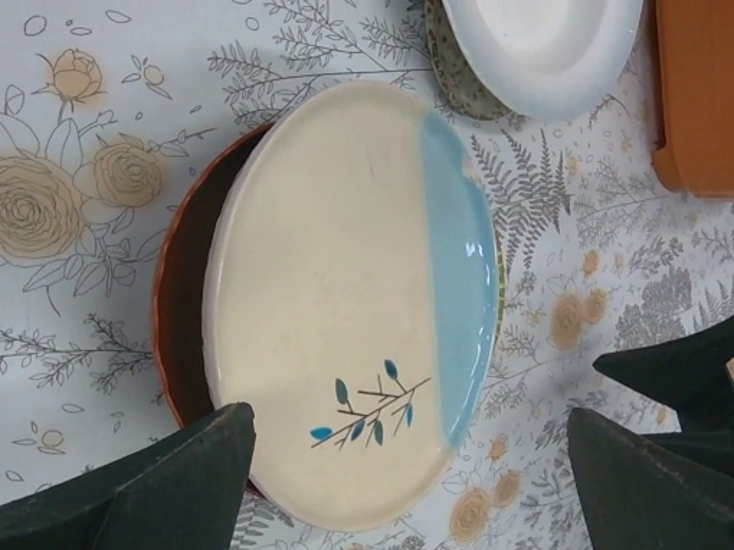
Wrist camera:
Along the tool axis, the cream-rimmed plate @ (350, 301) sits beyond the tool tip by 9.7 centimeters.
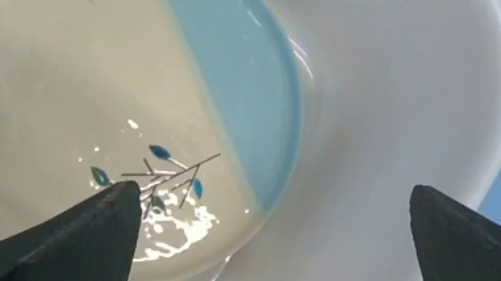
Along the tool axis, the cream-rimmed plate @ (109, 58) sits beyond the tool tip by 15.2 centimeters.
